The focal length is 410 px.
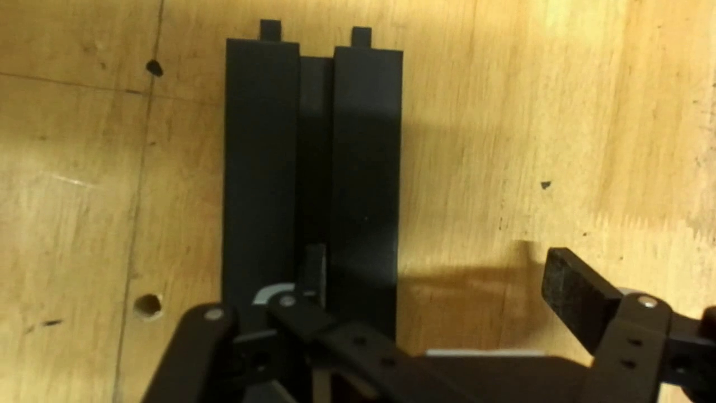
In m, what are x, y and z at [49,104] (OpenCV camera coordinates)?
(-0.114, -0.036, 0.151)

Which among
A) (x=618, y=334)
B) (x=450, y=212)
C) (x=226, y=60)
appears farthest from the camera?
(x=450, y=212)

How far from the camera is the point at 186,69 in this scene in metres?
0.157

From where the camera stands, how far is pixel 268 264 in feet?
0.487

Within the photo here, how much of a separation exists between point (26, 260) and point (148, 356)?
0.056 metres

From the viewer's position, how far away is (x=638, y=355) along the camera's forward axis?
0.087 metres

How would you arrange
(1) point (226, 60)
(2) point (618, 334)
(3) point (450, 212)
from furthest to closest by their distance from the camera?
(3) point (450, 212) → (1) point (226, 60) → (2) point (618, 334)

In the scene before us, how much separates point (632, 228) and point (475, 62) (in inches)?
3.95

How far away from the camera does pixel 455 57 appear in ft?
0.555

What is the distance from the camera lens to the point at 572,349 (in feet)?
0.581

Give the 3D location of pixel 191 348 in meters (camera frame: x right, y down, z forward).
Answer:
(-0.039, 0.033, 0.094)

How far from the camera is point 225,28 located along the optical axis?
158mm

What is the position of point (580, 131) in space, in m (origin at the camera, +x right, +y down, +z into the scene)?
(0.095, -0.031, 0.176)

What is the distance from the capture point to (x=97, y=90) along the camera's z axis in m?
0.153

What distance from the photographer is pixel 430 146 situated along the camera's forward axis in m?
0.169

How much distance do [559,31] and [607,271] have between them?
0.106 m

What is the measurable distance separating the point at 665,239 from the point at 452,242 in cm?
9.8

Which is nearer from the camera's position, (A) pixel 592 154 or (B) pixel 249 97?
(B) pixel 249 97

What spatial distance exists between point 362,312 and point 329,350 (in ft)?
0.219

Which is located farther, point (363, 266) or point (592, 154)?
point (592, 154)

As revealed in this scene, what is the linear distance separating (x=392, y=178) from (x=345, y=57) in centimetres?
4.8

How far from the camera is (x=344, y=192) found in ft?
0.502
